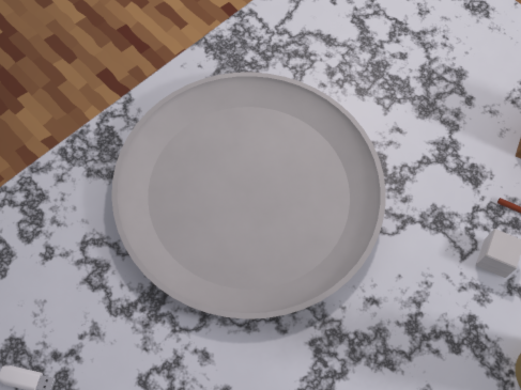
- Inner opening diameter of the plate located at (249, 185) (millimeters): 244 millimeters
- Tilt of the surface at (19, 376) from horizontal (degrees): 1°
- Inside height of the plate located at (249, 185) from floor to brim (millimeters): 15 millimeters
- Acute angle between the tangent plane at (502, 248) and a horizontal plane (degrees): 0°
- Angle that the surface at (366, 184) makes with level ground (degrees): 28°
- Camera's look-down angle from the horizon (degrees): 65°
